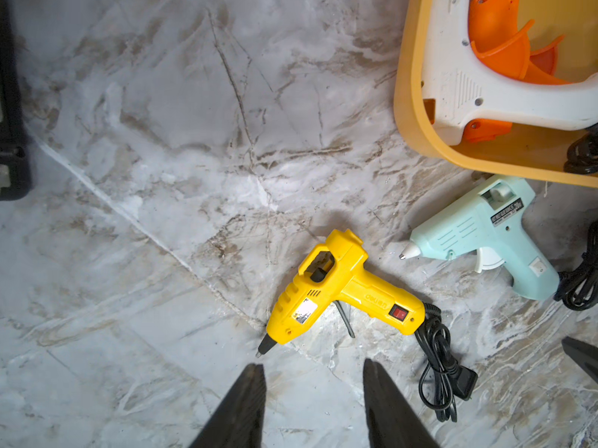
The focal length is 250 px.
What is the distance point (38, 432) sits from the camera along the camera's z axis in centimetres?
26.5

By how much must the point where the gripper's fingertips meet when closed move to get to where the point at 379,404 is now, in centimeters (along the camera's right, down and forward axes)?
(1.7, -0.5, -2.4)

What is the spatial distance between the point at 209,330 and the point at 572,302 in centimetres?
33.7

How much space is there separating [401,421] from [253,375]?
1.90 inches

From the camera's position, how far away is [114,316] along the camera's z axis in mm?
240

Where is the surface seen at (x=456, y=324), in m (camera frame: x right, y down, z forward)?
(0.155, 0.093, 0.233)

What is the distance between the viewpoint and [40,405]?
25.9 cm

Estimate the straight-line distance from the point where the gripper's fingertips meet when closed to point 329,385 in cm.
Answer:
18.6

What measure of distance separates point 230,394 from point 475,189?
0.704 feet

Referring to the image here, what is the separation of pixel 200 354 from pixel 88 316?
0.345ft

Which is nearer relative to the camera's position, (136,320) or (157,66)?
(157,66)

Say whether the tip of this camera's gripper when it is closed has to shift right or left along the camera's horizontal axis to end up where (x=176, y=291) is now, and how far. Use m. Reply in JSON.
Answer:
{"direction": "left", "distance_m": 0.117}

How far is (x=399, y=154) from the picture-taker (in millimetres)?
207

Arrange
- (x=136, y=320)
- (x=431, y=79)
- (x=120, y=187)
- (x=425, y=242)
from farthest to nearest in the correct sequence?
(x=136, y=320) > (x=120, y=187) > (x=425, y=242) > (x=431, y=79)

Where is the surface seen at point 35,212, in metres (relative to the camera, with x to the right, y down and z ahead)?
(-0.217, -0.008, 0.224)

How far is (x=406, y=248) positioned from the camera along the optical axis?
0.216 metres

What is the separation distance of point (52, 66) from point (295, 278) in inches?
9.26

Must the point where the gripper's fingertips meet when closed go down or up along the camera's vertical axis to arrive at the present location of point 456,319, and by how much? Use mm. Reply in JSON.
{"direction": "down", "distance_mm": 34}

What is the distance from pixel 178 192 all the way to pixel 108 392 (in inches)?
8.01

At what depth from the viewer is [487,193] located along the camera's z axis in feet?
0.631

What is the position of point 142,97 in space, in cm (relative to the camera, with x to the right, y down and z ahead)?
(-11.9, -9.1, 20.6)

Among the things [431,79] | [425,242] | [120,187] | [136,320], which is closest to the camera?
[431,79]

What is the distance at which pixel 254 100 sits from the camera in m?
0.204

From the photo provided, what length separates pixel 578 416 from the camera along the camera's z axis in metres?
0.250

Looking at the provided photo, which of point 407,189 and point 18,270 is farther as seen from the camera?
point 18,270

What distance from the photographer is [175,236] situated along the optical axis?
0.225 m
